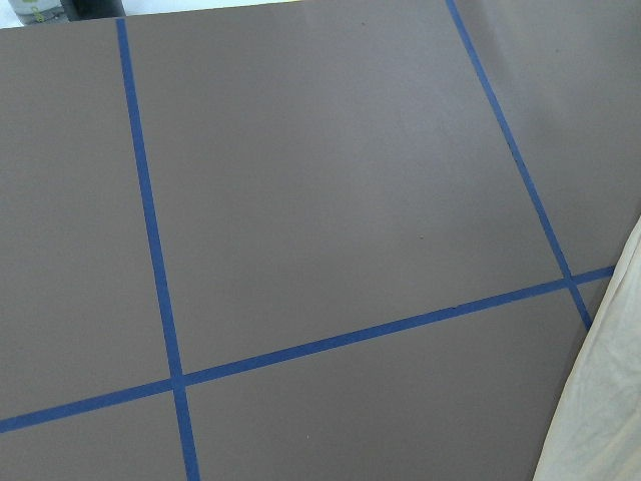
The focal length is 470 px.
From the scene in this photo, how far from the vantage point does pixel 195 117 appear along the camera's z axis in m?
0.488

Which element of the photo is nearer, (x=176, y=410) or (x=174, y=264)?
(x=176, y=410)

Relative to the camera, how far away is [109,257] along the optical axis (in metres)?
0.428

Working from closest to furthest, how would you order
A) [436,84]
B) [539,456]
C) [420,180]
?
1. [539,456]
2. [420,180]
3. [436,84]

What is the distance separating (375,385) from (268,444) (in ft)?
0.349

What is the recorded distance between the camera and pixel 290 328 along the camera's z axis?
0.431m

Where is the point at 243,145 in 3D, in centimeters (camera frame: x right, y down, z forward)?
(-8.0, -10.1, 48.5)

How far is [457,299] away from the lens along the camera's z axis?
46.4cm

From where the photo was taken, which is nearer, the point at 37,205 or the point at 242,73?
the point at 37,205

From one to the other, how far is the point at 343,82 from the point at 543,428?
411mm

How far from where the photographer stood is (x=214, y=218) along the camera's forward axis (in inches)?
17.90

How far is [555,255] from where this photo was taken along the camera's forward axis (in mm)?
497

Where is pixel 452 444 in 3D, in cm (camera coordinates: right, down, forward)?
(11.8, 18.0, 41.7)

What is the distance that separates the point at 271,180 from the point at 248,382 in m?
0.198

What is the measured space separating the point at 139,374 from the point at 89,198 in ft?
0.567

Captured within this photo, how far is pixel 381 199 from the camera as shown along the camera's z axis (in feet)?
1.601

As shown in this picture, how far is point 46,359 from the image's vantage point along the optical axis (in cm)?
39.2

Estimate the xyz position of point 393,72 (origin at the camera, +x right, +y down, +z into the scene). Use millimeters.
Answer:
(84, -200, 546)

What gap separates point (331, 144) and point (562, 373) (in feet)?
1.074

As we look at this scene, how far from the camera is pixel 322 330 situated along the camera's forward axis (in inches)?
17.10

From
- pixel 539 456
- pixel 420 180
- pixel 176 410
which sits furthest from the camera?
pixel 420 180

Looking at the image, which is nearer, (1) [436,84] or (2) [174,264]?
(2) [174,264]

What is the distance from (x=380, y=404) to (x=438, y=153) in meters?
0.274
